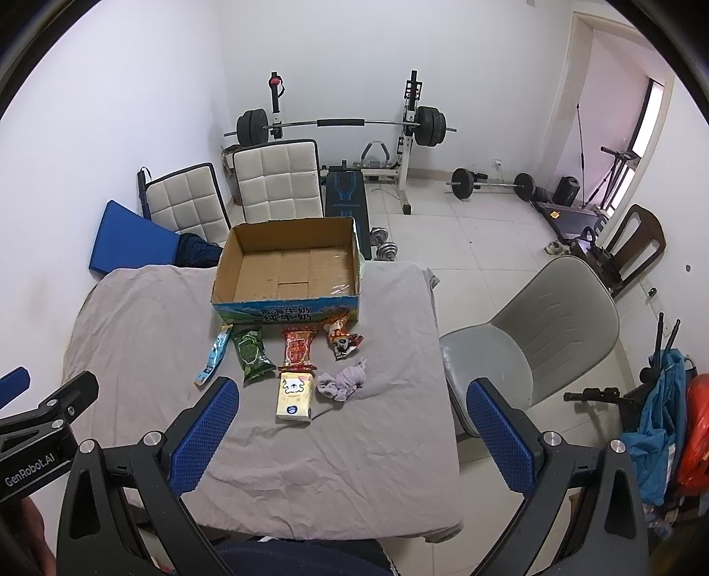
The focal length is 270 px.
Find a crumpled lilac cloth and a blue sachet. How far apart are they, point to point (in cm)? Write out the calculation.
Crumpled lilac cloth: pixel (344, 380), depth ≈ 50.8 cm
Blue sachet: pixel (214, 355), depth ≈ 54.7 cm
Difference across the image ≈ 29.6 cm
Depth difference = 54.7 - 50.8 = 3.9 cm
Straight-line distance = √(difference across the image² + depth difference²) = √(29.6² + 3.9²) = 29.9 cm
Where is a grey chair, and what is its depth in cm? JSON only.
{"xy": [541, 337], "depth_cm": 78.2}
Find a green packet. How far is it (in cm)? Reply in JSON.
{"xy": [253, 353], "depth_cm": 54.1}
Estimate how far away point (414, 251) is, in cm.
174.0
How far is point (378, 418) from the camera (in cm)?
49.7
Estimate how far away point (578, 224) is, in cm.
198.7
